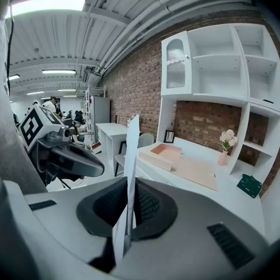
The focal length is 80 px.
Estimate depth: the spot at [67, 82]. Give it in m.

roughly 3.1 m

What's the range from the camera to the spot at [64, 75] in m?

roughly 2.5 m

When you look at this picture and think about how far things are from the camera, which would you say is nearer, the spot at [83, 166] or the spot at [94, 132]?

the spot at [83, 166]

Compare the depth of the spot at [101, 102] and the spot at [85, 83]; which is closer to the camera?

the spot at [101, 102]

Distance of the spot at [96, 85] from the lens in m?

roughly 3.7 m

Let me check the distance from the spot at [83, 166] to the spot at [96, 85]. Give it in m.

roughly 5.3 m

